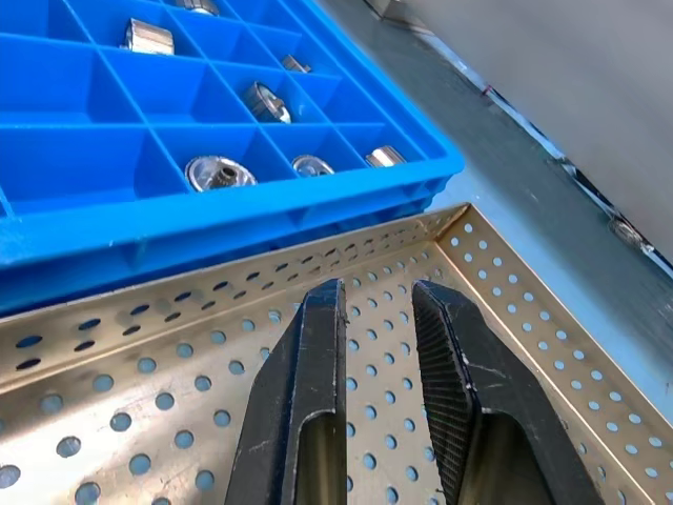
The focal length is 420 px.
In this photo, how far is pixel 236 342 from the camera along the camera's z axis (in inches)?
6.74

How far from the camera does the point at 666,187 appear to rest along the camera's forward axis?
48.8 centimetres

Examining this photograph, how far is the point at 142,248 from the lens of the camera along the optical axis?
0.119 m

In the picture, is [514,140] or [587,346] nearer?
[587,346]

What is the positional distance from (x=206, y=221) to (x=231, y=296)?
51 millimetres

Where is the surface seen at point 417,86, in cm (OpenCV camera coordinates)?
(10.5, -20.0, 49.0)

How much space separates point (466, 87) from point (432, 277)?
1.458 ft

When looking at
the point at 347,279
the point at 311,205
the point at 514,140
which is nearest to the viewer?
the point at 311,205

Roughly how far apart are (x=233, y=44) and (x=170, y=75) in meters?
0.087

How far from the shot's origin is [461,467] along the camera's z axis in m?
0.066

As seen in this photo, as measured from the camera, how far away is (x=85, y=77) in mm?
181

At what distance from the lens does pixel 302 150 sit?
0.807 ft

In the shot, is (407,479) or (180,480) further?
(407,479)

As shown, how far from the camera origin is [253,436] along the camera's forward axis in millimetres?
59

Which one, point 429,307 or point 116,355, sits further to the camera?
point 116,355

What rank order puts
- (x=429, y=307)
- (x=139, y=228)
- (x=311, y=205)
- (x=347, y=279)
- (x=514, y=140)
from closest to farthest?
(x=429, y=307) → (x=139, y=228) → (x=311, y=205) → (x=347, y=279) → (x=514, y=140)

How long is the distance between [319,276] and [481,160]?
297 millimetres

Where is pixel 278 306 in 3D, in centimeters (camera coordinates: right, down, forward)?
(-2.4, 2.5, 19.3)

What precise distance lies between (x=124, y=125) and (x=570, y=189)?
1.779ft

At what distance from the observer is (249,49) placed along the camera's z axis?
10.89 inches

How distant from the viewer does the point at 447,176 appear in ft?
0.820

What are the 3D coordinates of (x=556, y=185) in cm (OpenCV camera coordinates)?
(28.3, -8.5, 50.9)

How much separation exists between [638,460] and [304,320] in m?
0.263
